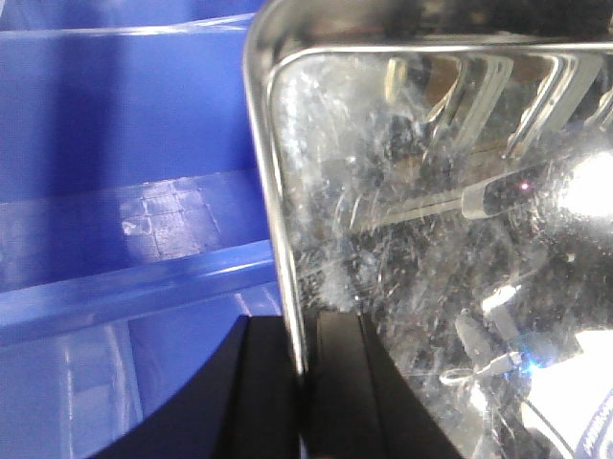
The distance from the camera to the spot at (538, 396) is 0.188 m.
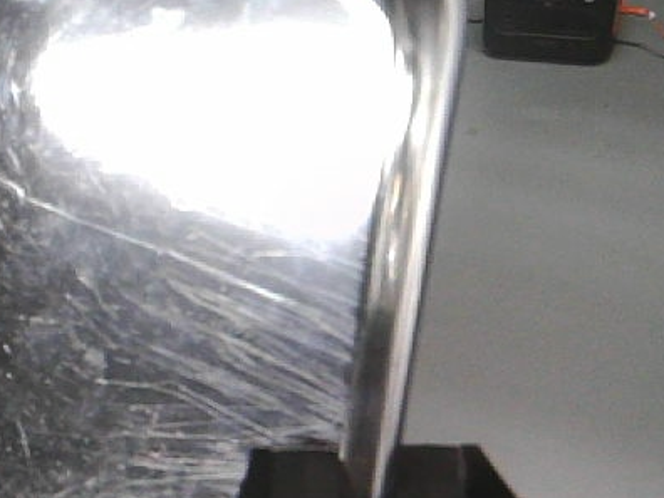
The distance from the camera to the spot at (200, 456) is 0.182 m.
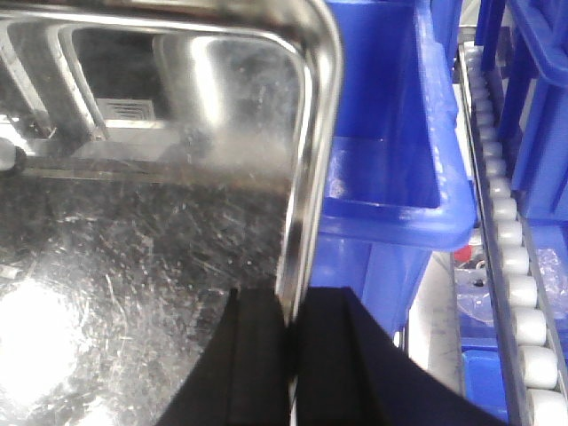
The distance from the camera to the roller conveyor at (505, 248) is 0.441 m.
